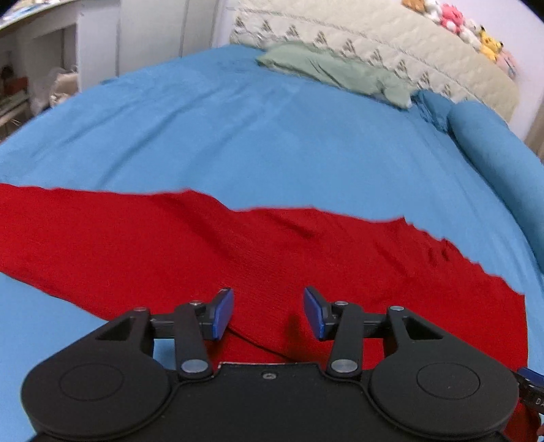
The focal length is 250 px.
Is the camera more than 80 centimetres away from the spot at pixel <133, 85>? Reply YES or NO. NO
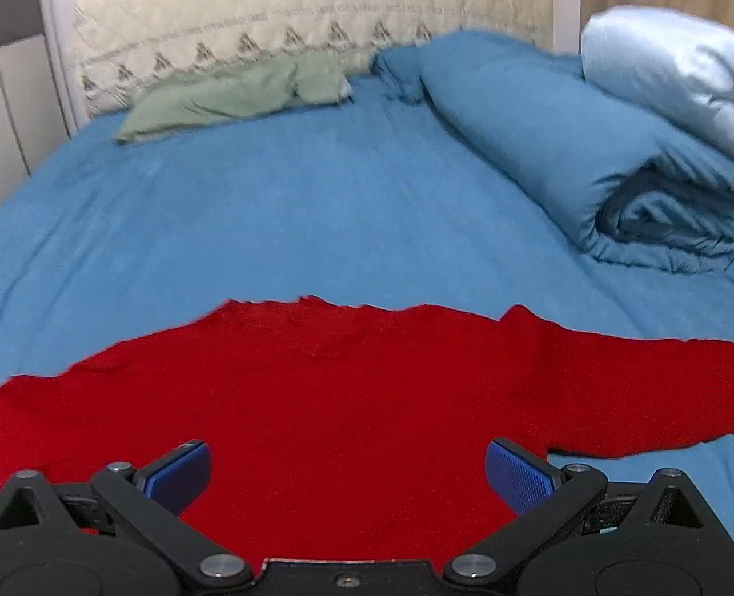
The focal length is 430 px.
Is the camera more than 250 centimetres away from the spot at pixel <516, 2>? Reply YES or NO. NO
